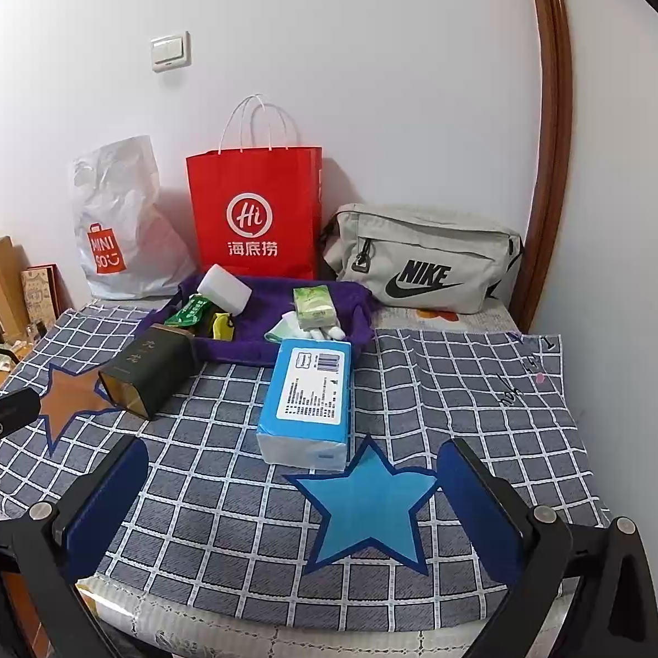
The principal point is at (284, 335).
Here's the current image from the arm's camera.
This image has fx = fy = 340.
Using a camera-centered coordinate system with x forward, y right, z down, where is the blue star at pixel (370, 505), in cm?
(30.2, 7.6, 16.1)
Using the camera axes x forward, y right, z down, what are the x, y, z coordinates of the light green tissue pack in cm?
(49.1, 3.2, -4.8)
